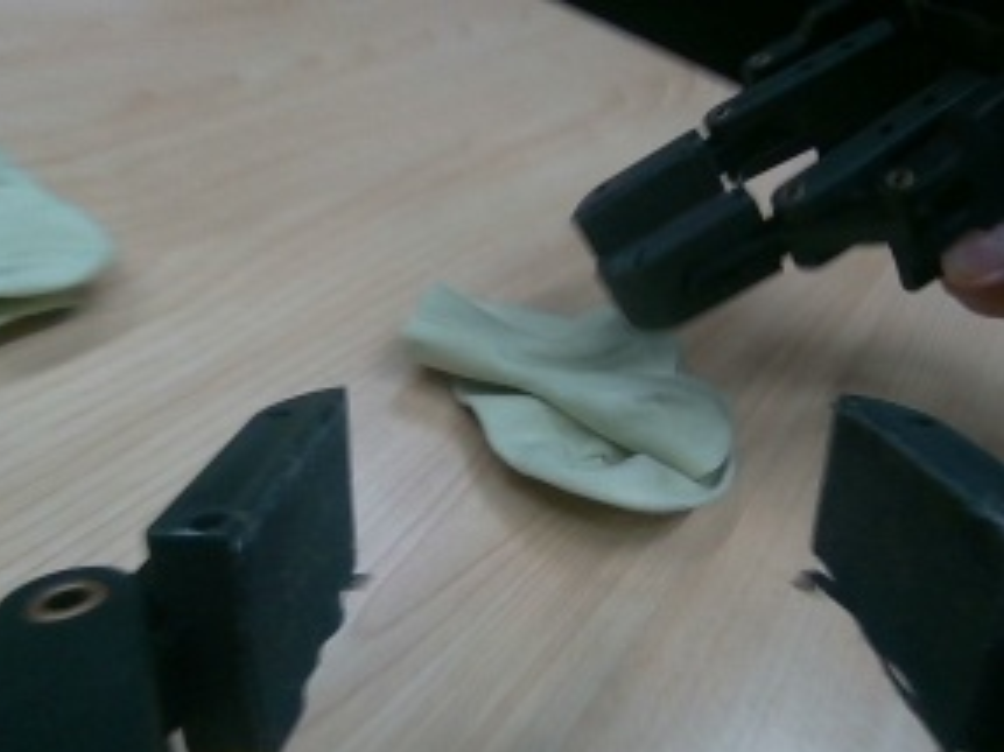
Query: How long is it, the cloth at column 603, row 421?
Result: 0.091 m.
